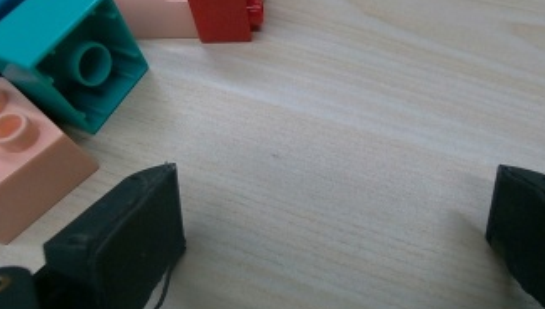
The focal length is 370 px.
how far is the spot at pixel (186, 261) from the teal brick located at (66, 49) in real life 0.068 m
Can you tell how far the teal brick located at (66, 49) is from the camera? 0.107 m
In this picture, how far from the camera is the spot at pixel (378, 133)? 0.115 m
the depth at the spot at pixel (165, 88)? 0.131 m
Compute the depth difference, the spot at pixel (451, 44) minus the spot at pixel (54, 47). 0.032 m
How far does the spot at pixel (534, 183) lie from the point of view of this shot? 0.071 m
Can you tell how far the spot at pixel (186, 261) is from the camera? 0.101 m
How far does the spot at pixel (525, 108) lie from the point of view of this shot? 0.115 m
